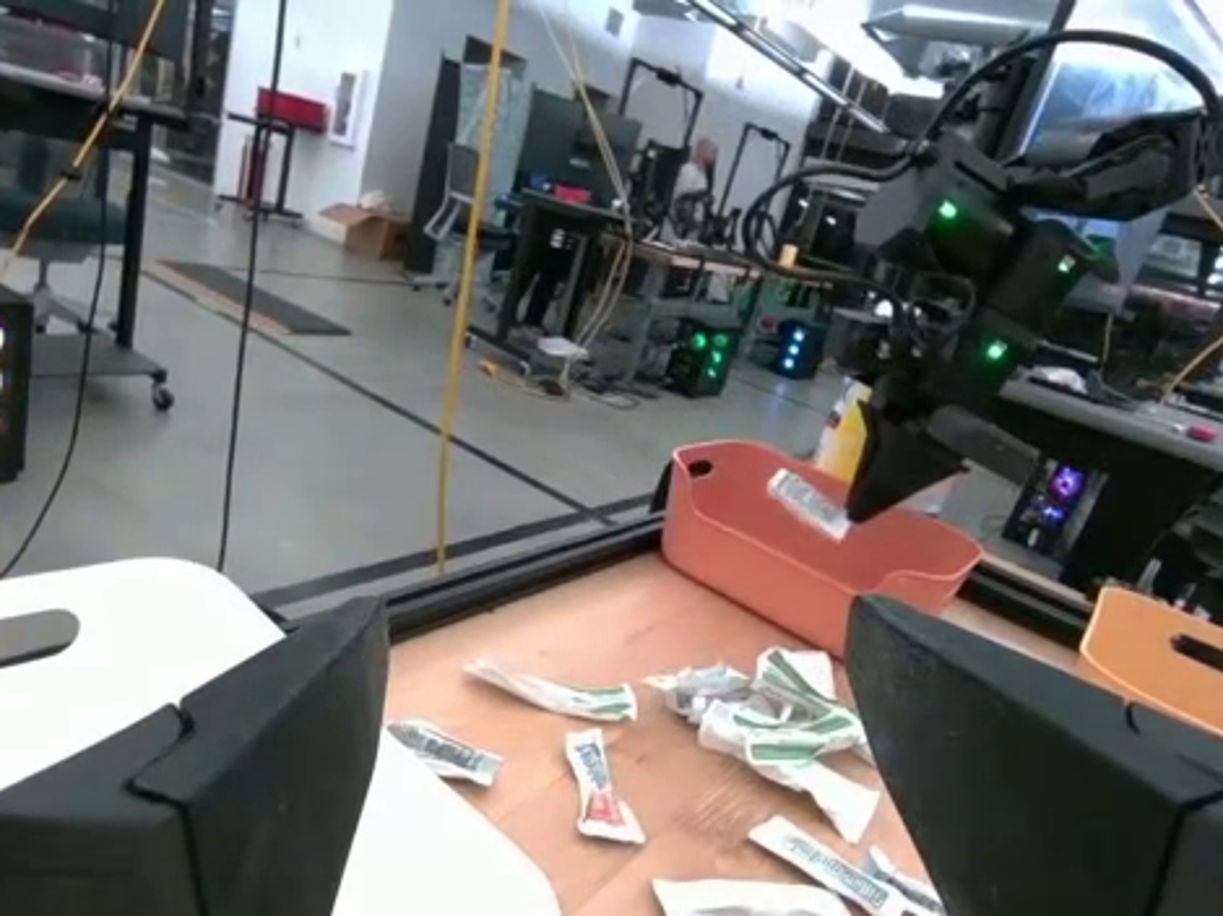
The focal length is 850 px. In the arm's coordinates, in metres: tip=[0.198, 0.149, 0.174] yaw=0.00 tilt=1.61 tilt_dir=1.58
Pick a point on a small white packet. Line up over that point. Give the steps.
Small white packet: pixel (607, 821)
Going straight down, the gripper lands: below the image
Offset right in the image ≈ 0.060 m
Offset up in the image ≈ 0.179 m
Image right, in the arm's axes = (cos(yaw), sin(yaw)) = (cos(0.00), sin(0.00)) = (1.000, 0.000)
Image up, in the arm's axes = (-sin(yaw), cos(yaw)) = (0.000, 1.000)
Move = offset right × image right + offset up × image up = 0.060 × (1.000, 0.000) + 0.179 × (0.000, 1.000) = (0.060, 0.179) m
Goal = tip + move = (0.198, 0.149) + (0.060, 0.179) = (0.258, 0.328) m
Length of the move = √(0.060² + 0.179²) = 0.189 m
Lined up already (within 0.02 m)? 0.189 ≥ 0.02, so no
